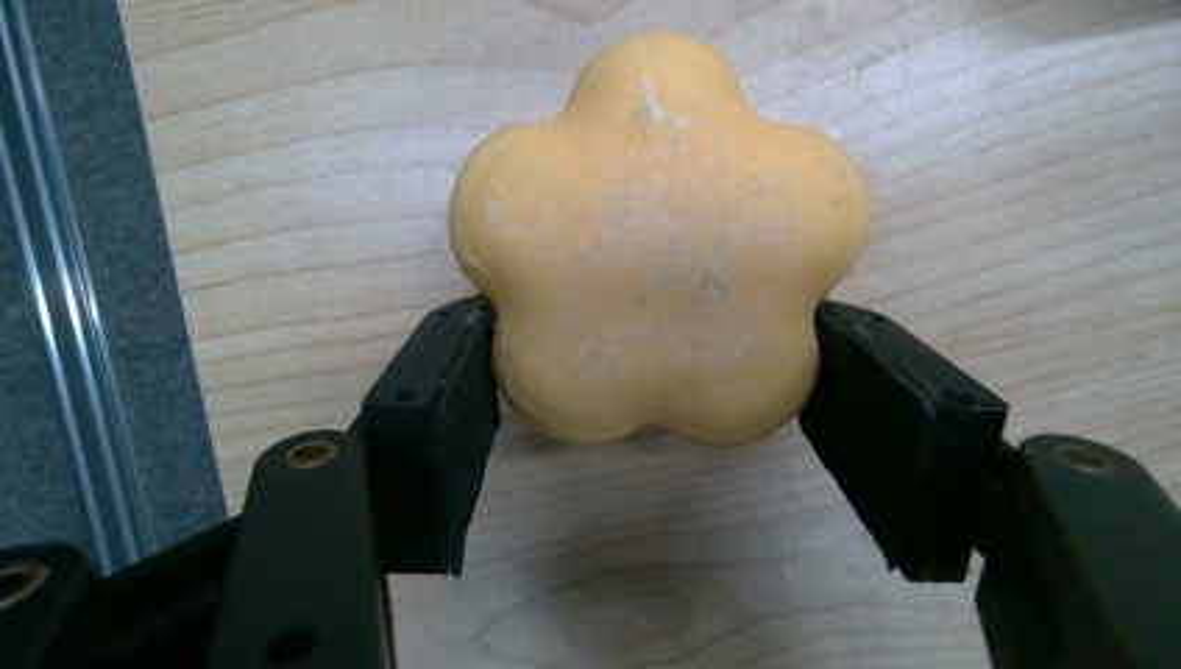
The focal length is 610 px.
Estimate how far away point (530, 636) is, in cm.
12.3
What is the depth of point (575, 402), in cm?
7.9
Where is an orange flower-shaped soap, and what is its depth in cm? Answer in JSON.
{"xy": [658, 216], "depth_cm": 7.6}
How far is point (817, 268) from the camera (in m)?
0.078
